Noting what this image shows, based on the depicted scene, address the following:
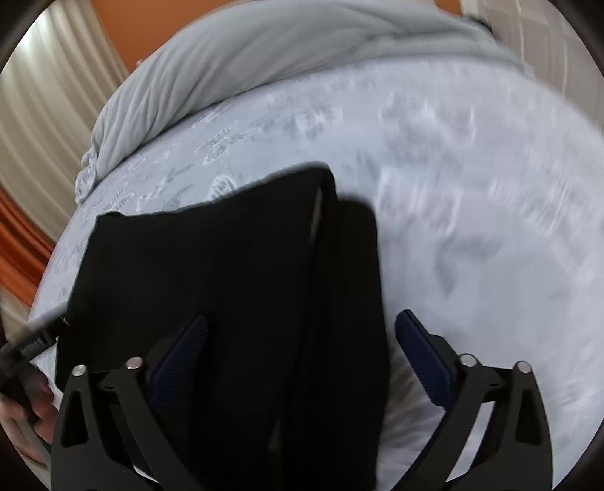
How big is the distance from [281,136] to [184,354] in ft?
0.886

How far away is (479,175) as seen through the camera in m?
0.153

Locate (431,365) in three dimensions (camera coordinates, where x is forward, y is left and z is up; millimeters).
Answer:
(71, -51, -46)

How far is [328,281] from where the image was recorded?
5.18 inches

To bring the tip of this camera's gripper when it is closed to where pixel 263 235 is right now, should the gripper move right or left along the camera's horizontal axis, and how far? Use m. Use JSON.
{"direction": "left", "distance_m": 0.023}

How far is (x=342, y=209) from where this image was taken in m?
0.164

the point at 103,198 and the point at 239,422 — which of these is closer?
the point at 239,422

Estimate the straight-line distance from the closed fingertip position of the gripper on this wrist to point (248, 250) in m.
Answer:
0.047

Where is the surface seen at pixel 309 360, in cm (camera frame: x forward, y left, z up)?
(10.3, -0.4, -5.6)

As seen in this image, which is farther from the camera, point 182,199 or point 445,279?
point 182,199

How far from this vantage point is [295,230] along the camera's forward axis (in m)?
0.135

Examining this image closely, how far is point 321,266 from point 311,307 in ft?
0.085

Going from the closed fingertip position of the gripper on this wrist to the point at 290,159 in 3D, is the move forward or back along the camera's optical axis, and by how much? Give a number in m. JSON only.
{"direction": "forward", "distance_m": 0.105}

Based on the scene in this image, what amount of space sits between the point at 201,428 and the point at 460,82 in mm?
568

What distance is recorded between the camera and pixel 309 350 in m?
0.106

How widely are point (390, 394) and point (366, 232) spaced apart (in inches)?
4.00

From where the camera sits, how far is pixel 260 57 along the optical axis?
41.1 centimetres

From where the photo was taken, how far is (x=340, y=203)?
0.554 ft

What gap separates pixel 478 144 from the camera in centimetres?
17.4

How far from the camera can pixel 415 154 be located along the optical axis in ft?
0.618

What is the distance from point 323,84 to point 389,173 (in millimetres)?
321

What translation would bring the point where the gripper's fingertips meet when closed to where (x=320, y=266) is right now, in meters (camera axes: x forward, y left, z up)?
(0.003, -0.010, 0.025)

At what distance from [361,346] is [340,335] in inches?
0.49

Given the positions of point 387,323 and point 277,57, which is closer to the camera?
point 387,323

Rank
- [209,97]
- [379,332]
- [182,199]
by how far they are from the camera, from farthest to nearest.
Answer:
[209,97] > [182,199] > [379,332]

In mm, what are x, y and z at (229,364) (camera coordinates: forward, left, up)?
(101, 35, -59)

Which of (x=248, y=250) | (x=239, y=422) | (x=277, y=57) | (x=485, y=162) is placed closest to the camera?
(x=239, y=422)
